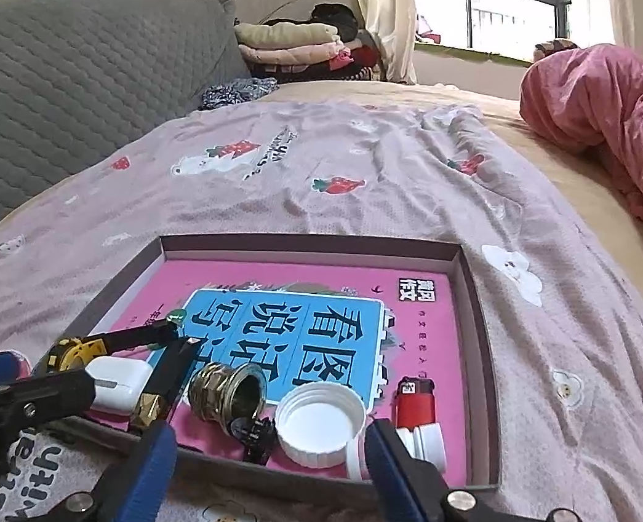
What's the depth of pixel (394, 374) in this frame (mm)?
It's roughly 232 mm from the lens.

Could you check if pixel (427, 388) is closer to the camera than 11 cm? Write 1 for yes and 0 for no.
0

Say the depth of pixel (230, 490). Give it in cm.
Looks like 16.9 cm.

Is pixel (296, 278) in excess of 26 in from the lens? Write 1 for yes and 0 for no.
0

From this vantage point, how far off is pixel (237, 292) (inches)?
The camera is 12.5 in from pixel (237, 292).

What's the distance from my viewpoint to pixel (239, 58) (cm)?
About 127.9 cm.

